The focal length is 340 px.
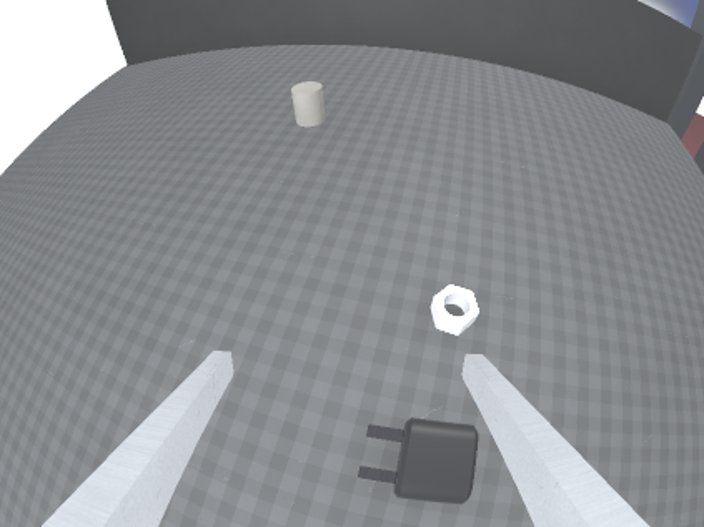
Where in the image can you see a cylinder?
(308, 103)

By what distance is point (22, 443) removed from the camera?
150 mm

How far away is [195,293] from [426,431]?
177mm

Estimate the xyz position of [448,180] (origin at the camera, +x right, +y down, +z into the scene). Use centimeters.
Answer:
(8.4, -7.3, 28.6)

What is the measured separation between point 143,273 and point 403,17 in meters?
0.550

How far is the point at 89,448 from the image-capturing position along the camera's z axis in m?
0.157

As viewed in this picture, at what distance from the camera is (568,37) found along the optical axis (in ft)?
1.321

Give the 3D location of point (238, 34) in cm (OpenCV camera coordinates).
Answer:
(-23.1, -46.8, 56.5)

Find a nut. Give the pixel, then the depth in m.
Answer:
(460,301), 0.209 m

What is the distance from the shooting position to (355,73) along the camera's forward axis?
17.03 inches

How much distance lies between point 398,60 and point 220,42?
0.401 metres

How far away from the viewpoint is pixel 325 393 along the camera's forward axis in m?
0.184

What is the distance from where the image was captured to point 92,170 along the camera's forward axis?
344 millimetres

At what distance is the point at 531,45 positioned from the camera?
1.451 feet

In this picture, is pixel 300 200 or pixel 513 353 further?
pixel 300 200

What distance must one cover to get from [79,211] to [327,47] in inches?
18.32

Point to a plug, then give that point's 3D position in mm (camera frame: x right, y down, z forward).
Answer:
(428, 461), at (35, 92, 138)

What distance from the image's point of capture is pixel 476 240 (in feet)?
0.803

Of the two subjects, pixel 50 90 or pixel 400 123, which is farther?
pixel 50 90

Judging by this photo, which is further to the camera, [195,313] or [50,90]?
[50,90]
